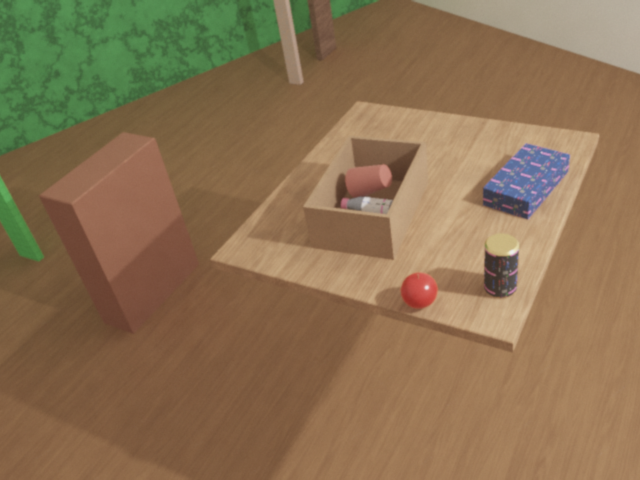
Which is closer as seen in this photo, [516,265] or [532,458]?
[516,265]

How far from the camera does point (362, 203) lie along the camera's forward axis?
1576mm

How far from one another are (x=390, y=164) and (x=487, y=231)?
0.32 meters

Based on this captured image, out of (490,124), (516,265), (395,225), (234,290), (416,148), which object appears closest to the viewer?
(516,265)

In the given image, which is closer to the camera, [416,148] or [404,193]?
[404,193]

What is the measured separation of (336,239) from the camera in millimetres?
1501

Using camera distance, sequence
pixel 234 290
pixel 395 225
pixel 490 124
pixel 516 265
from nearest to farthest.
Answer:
1. pixel 516 265
2. pixel 395 225
3. pixel 490 124
4. pixel 234 290

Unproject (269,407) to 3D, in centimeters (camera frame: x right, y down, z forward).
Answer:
(-16.8, 55.7, 222.6)

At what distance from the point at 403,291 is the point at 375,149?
1.549ft

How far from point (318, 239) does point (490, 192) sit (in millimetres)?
414

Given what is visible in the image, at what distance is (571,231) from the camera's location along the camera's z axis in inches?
105.14

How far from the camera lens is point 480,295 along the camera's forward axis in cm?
135.3

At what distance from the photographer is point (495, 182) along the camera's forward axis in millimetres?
1553

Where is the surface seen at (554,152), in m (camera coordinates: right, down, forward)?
(0.573, -0.214, 1.611)

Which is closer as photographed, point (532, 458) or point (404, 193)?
point (404, 193)

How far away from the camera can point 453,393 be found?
7.075ft

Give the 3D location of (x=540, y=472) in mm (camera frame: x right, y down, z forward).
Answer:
(635, 670, 1902)

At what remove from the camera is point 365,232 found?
4.768 ft

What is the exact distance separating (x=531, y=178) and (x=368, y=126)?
1.837 feet

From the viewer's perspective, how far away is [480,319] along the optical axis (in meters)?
1.30

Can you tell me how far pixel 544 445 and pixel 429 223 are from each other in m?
0.87

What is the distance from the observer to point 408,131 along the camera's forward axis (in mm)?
1884

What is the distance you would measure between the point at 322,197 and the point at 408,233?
216 mm
